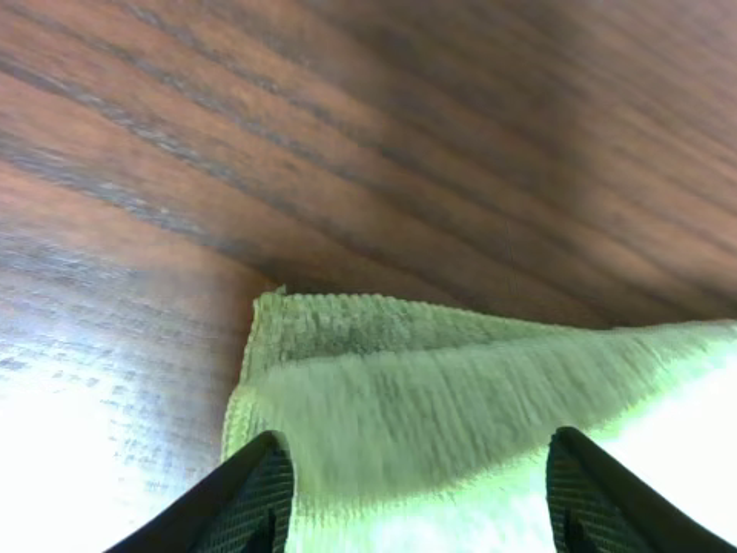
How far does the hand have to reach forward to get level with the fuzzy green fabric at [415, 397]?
It's 3cm.
